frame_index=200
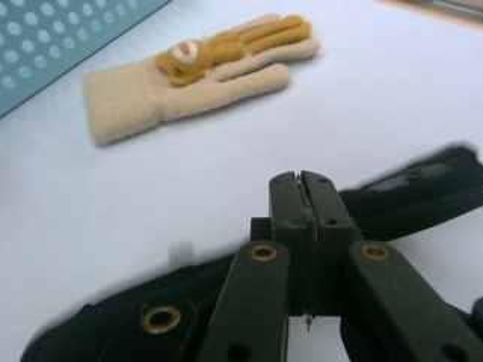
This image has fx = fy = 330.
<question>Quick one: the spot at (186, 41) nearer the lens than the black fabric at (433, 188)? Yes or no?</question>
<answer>no</answer>
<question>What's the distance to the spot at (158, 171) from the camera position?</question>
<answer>245 mm</answer>
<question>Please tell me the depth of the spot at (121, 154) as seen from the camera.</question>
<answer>258 mm</answer>
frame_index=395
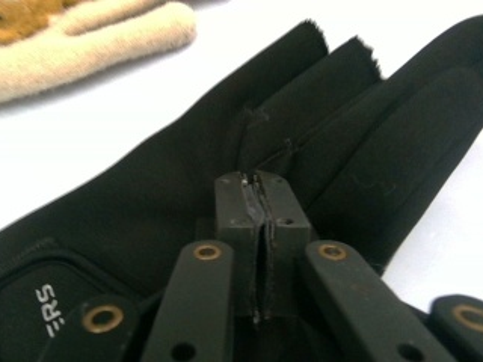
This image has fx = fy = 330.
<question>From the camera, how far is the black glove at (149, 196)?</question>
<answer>104 mm</answer>
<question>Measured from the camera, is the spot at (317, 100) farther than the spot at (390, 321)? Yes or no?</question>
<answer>yes</answer>
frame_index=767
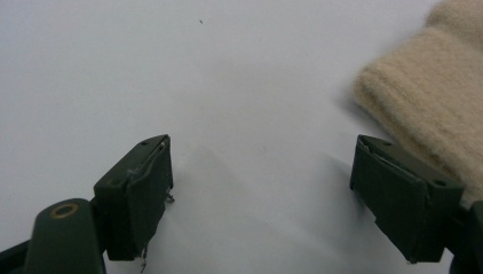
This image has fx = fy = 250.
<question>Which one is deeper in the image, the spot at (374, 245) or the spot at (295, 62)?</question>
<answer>the spot at (295, 62)</answer>
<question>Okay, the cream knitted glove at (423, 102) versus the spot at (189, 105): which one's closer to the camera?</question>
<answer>the cream knitted glove at (423, 102)</answer>
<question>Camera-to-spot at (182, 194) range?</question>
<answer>106 mm</answer>
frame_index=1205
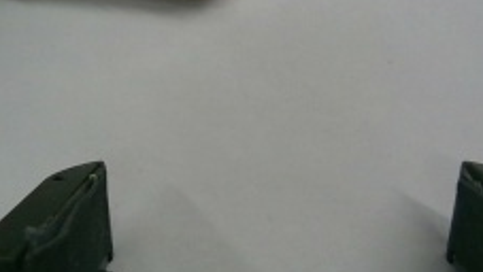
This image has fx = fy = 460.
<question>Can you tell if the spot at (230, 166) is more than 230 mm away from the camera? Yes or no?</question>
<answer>no</answer>
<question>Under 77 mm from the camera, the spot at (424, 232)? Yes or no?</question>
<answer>no</answer>
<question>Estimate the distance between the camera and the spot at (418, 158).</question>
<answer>117 mm</answer>
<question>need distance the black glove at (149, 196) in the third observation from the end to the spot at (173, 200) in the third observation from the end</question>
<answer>7 mm</answer>
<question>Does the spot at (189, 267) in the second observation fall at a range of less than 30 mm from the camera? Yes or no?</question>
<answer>no</answer>
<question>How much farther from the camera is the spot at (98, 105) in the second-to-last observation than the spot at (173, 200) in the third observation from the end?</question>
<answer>21 mm</answer>
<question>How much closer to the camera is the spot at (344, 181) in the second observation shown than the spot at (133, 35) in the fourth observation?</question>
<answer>39 mm</answer>
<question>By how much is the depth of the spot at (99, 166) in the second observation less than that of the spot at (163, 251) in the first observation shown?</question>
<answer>80 mm</answer>
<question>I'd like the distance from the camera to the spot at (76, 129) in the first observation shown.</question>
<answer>280 mm</answer>
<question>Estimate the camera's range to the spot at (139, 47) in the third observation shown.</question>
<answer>146 mm</answer>
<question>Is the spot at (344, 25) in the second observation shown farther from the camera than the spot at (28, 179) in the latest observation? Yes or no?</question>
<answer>yes</answer>
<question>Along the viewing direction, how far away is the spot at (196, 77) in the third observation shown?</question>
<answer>135 mm</answer>
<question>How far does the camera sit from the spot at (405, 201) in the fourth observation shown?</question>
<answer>111 mm</answer>
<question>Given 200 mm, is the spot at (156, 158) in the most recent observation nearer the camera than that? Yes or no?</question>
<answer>yes</answer>
